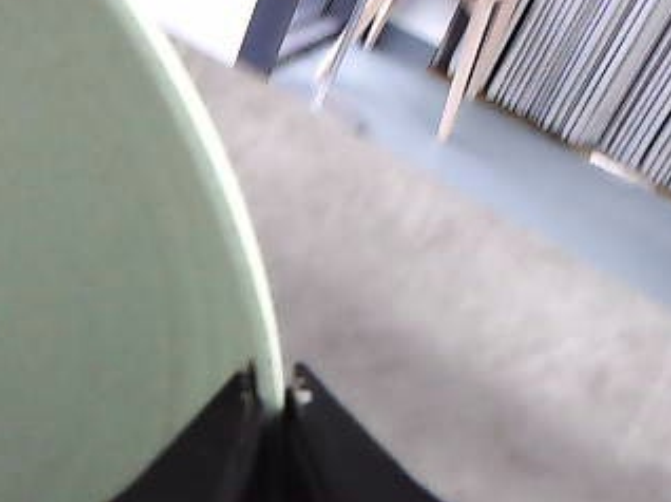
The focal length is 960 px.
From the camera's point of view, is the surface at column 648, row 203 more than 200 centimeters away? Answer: yes
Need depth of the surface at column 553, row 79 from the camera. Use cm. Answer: 329.3 centimeters
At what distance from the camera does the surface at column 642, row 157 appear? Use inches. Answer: 129.6 inches
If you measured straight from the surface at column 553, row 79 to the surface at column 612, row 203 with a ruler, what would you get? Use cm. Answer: 49.4 centimeters
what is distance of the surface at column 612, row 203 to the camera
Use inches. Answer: 122.1 inches
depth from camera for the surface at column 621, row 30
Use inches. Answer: 124.2 inches
